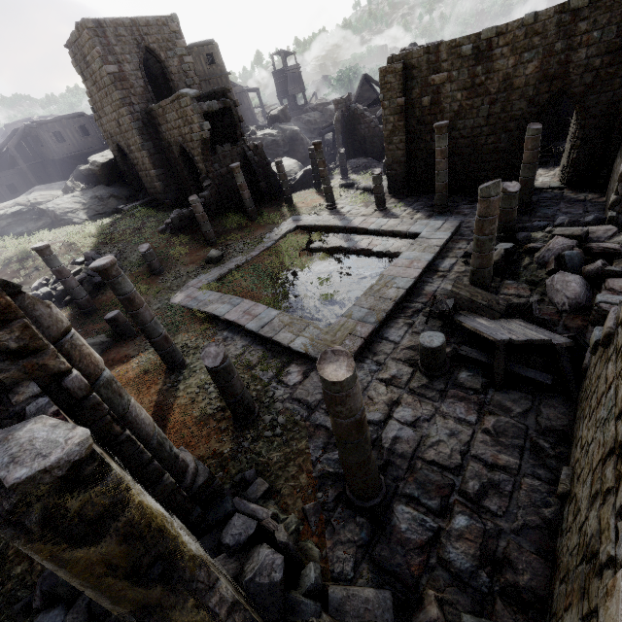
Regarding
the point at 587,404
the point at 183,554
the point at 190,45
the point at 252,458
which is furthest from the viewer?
the point at 190,45

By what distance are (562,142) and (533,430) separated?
22.9 m

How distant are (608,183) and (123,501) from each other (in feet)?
60.5

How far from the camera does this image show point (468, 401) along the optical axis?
6785mm

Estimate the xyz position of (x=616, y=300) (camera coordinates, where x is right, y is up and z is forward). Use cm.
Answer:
(709, 24, 722)

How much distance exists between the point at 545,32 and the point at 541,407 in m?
15.0

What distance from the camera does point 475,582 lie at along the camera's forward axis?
443 centimetres

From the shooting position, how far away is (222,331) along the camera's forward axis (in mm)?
11086

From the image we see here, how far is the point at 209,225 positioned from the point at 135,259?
14.3 ft

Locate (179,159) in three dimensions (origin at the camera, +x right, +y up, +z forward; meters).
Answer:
(-8.77, 10.06, 20.70)

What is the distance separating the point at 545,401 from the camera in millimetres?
6355

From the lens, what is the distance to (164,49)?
2031cm

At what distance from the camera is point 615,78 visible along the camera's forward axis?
1184 cm

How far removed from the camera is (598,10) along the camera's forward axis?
1125 cm

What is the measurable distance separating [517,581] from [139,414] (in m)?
5.81

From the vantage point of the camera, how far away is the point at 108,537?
2.79 metres

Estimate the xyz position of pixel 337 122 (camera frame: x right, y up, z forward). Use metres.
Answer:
(2.43, 17.08, 28.25)

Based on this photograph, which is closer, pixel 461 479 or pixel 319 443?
pixel 461 479

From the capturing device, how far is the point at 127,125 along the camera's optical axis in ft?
67.2

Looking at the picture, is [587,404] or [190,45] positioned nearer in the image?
[587,404]

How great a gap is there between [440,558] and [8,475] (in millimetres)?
5508

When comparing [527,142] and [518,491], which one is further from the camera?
[527,142]

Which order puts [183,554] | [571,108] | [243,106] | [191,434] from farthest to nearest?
[243,106] → [571,108] → [191,434] → [183,554]
